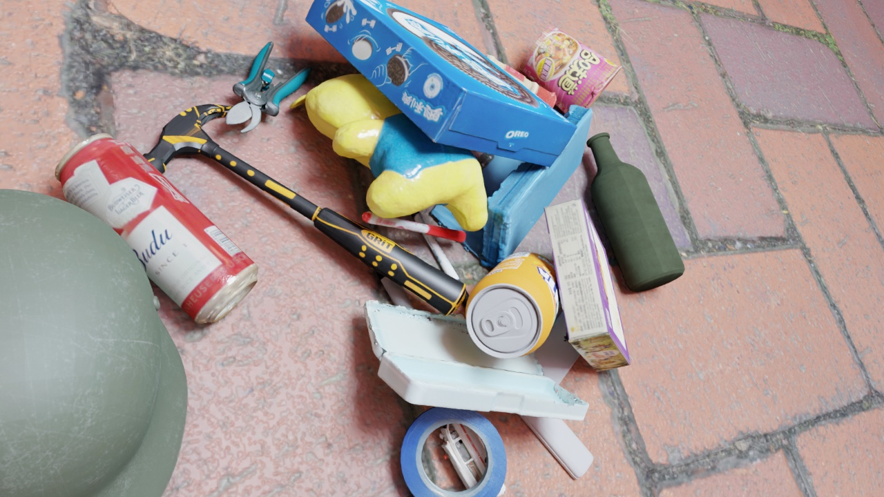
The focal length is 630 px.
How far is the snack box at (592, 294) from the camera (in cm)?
66.3
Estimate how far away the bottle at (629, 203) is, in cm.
80.2
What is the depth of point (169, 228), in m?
0.486
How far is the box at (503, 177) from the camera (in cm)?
74.6
